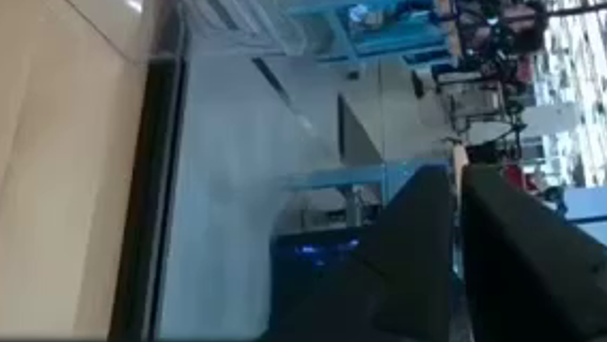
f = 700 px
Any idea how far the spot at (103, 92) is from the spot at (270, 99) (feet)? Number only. 9.1
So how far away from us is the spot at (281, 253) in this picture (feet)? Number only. 9.6
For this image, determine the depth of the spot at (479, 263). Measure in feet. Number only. 0.3
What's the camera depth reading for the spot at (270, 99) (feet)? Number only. 10.4
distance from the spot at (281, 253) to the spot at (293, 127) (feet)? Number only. 2.3
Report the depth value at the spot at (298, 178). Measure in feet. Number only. 11.0
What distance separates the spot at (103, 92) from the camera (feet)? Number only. 1.4
